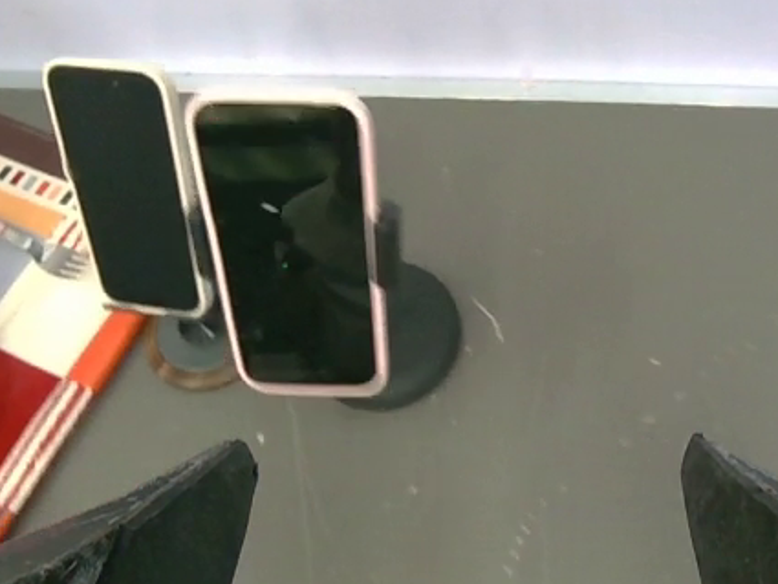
Do I correct left or right to get aligned with the black phone stand @ (x=423, y=319)?

Left

If the end effector travels 40 centimetres straight along where it's pointed, does it stop short of the black phone stand @ (x=423, y=319)?

No

